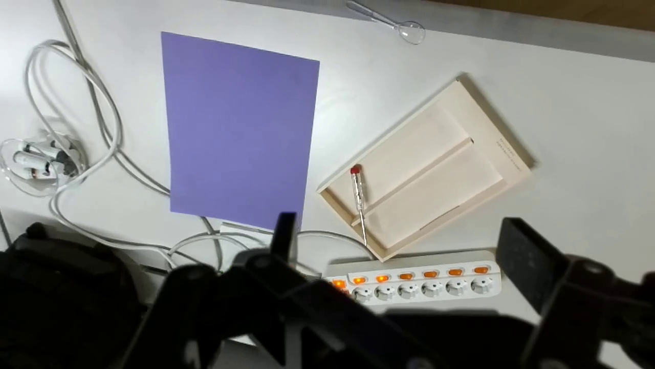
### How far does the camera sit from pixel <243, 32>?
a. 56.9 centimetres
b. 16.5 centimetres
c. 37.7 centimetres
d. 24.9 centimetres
a

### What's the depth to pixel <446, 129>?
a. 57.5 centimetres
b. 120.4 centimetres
a

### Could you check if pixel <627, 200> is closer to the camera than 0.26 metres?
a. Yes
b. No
b

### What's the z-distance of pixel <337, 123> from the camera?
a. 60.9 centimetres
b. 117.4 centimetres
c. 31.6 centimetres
a

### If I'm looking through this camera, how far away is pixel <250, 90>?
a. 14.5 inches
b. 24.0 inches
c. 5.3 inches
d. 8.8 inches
b

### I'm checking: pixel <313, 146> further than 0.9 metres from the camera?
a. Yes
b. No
b

